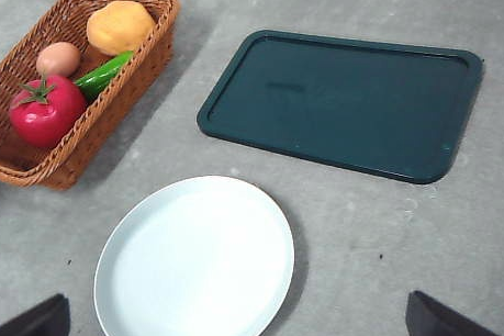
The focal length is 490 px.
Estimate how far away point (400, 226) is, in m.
0.423
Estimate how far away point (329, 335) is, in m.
0.389
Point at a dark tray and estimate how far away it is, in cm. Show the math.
Position in the image: (345, 102)
Edges: (224, 70), (467, 123)
Span in the image = sqrt((467 - 224)^2 + (123 - 70)^2) = 249 px
Actual span ≈ 27.0 cm
Distance from the camera = focal length * actual span / span in the image = 490 * 27.0 / 249 = 53.1 cm
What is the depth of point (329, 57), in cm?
55.4
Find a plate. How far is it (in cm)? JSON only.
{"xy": [194, 271], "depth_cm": 44.7}
